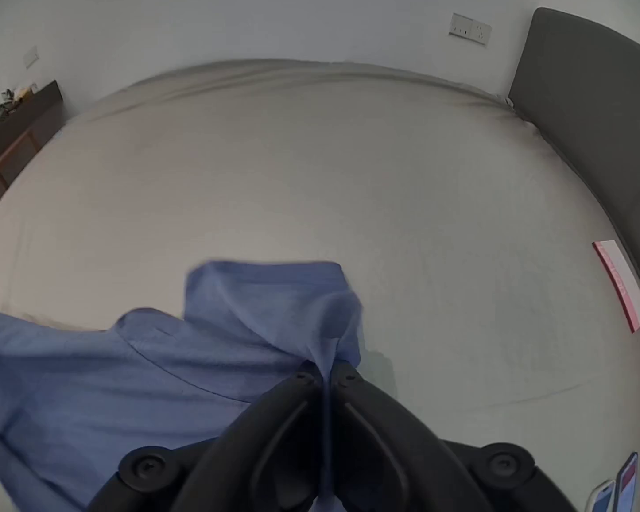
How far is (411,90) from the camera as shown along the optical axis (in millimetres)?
616

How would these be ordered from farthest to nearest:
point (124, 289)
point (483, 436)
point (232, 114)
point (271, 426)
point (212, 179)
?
point (232, 114)
point (212, 179)
point (124, 289)
point (483, 436)
point (271, 426)

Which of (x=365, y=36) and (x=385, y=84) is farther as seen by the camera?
(x=365, y=36)

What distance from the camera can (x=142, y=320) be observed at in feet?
0.631

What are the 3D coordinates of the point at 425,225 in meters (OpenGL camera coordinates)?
(0.131, 0.038, -0.294)

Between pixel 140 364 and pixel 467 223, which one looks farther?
pixel 467 223

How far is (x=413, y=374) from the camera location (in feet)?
0.638

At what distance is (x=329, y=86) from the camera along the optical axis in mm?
579

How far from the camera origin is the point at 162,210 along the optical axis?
0.977 ft

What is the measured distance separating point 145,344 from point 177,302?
0.058 m

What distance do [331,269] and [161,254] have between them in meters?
0.197

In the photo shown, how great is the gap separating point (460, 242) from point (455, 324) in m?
0.111

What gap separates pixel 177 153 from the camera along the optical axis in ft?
1.249

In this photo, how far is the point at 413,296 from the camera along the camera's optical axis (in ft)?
0.779

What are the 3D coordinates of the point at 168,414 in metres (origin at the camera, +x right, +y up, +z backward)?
(-0.122, -0.126, -0.152)

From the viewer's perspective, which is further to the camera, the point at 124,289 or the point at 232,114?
the point at 232,114

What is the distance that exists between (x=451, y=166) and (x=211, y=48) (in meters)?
0.994

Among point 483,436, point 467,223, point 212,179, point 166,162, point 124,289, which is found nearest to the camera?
point 483,436

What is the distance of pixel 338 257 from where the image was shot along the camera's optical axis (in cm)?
26.1

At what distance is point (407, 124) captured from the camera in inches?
18.05

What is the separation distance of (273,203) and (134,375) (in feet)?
0.794

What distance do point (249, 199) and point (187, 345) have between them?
196 mm

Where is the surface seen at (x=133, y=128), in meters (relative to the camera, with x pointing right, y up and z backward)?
(-0.475, 0.325, -0.474)
